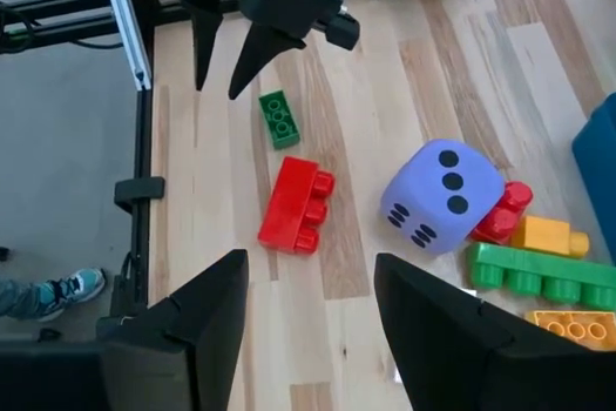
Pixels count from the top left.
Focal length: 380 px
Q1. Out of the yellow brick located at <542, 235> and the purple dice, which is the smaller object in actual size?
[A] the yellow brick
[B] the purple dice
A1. [A] the yellow brick

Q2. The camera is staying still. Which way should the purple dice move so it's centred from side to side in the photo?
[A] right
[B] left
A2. [B] left

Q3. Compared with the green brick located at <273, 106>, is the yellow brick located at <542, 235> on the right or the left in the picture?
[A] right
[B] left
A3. [A] right

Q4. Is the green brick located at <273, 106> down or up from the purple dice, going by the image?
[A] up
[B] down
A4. [A] up

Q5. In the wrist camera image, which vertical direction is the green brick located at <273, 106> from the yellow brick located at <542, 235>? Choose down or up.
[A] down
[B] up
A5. [B] up

